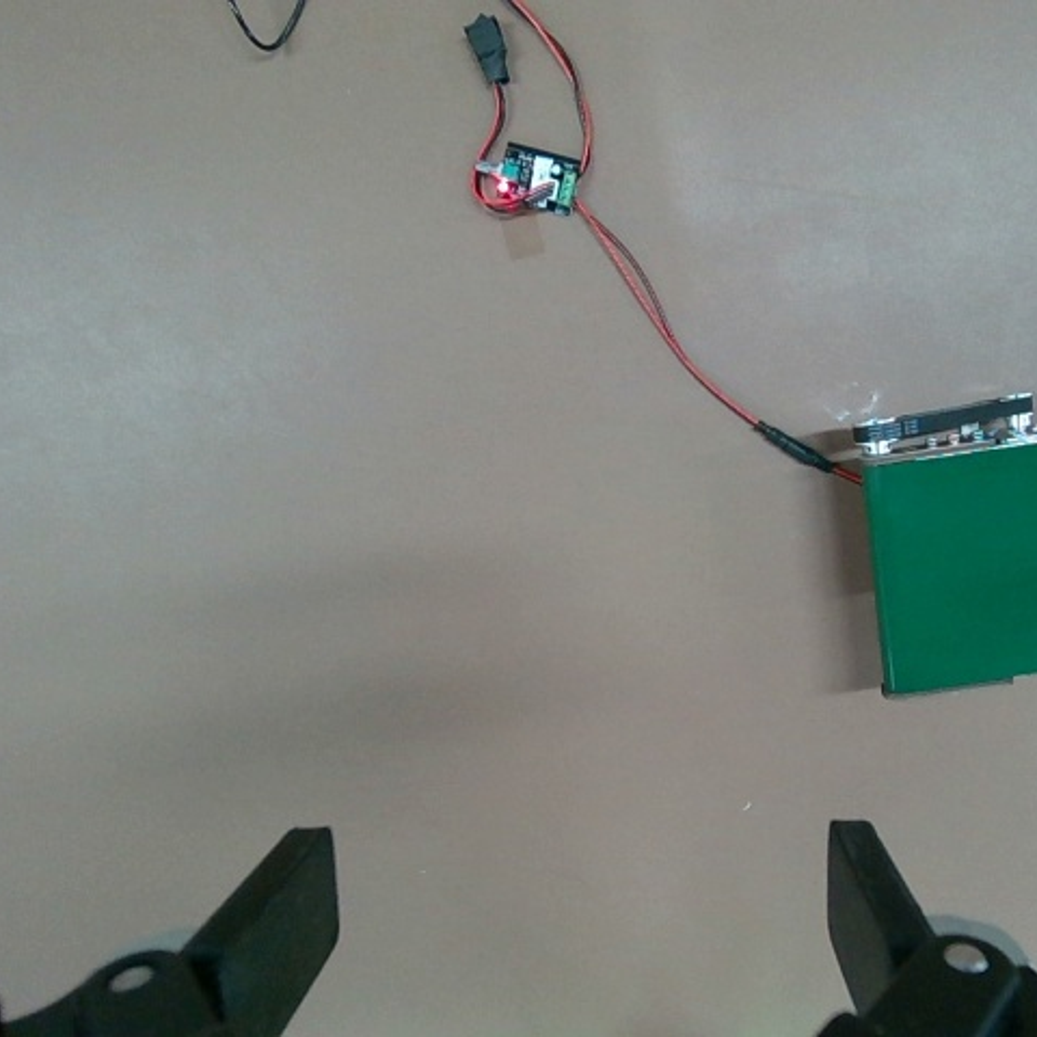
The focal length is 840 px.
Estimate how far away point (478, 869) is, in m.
0.632
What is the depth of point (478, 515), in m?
0.583
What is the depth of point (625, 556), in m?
0.589
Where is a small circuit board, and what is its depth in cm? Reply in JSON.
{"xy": [530, 167], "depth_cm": 53.4}
